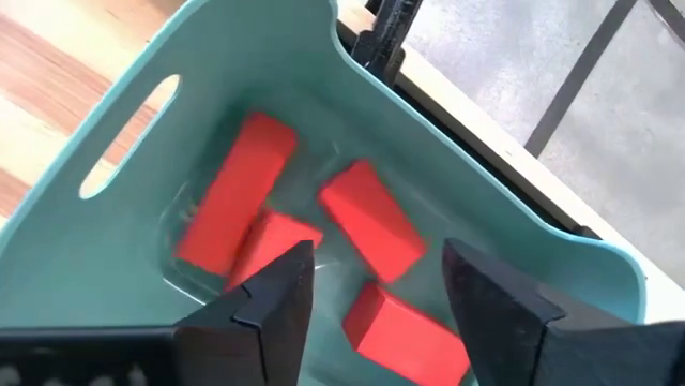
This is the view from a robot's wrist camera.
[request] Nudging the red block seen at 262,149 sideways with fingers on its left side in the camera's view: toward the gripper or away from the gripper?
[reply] toward the gripper
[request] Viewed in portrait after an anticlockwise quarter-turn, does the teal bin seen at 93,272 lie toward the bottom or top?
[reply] bottom
